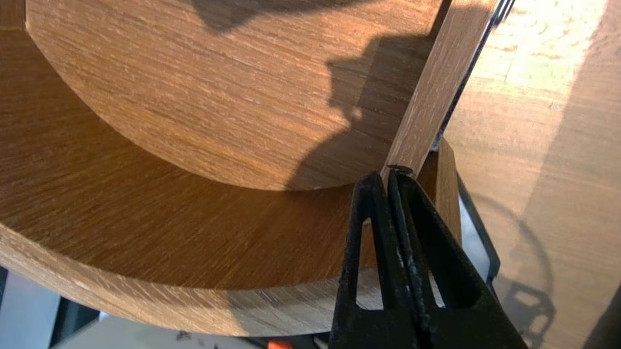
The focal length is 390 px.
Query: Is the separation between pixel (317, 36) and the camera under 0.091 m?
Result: Nope
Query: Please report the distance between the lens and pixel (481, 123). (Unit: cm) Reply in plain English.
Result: In this image, the depth of pixel (481, 123) is roughly 63.7 cm.
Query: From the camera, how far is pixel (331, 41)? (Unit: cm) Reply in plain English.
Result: From where the picture was taken, pixel (331, 41) is about 19.8 cm away.
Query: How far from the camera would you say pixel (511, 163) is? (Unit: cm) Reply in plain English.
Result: Pixel (511, 163) is at a depth of 63.8 cm.
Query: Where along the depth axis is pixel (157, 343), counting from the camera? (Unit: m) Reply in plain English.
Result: Seen from the camera, pixel (157, 343) lies at a depth of 0.273 m.
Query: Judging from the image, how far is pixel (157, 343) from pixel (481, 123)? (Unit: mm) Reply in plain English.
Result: As the crow flies, pixel (157, 343) to pixel (481, 123) is 573 mm.
